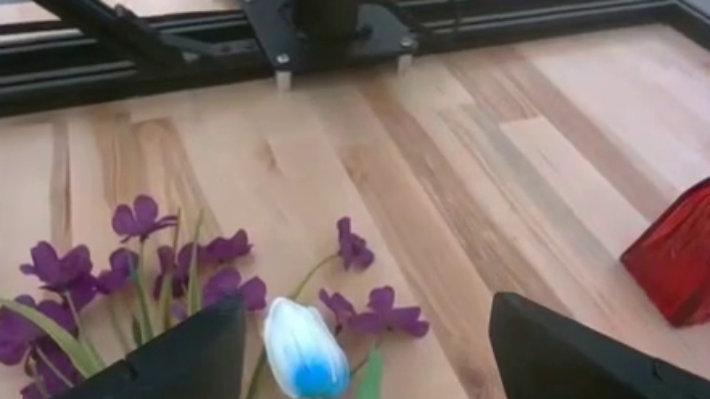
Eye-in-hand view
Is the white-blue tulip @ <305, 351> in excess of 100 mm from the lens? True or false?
true
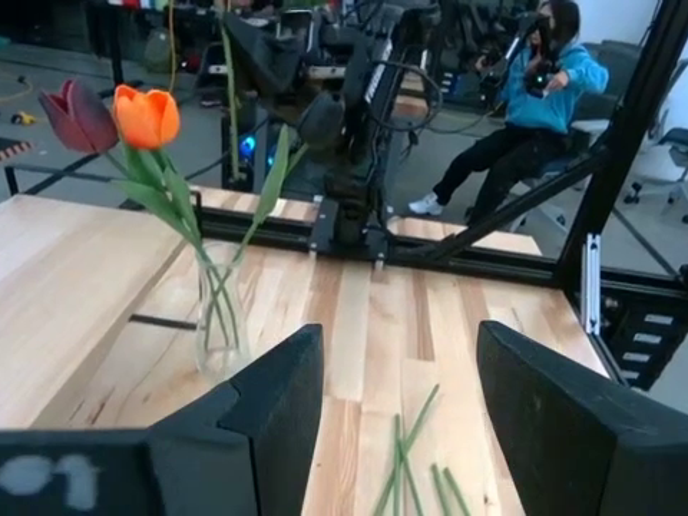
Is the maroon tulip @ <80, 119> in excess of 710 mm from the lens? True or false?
false
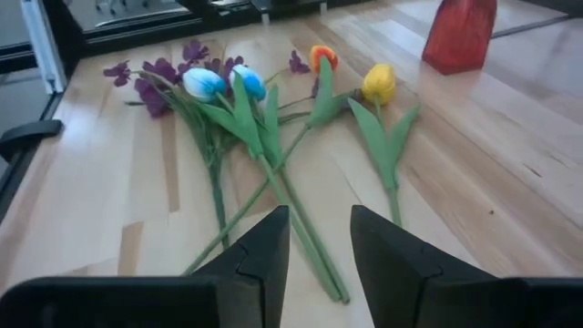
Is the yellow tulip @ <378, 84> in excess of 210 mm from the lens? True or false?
true
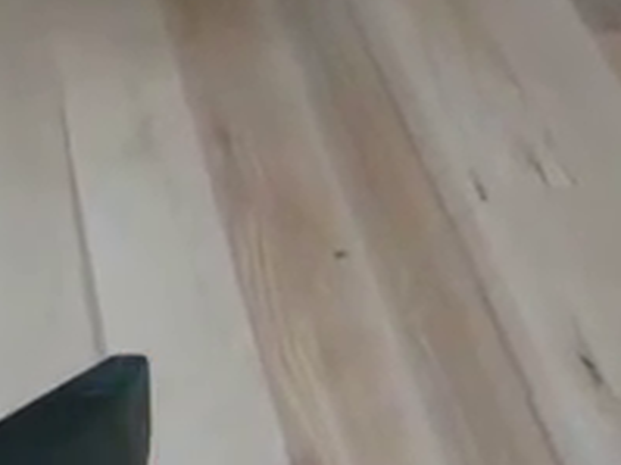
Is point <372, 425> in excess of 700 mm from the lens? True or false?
false
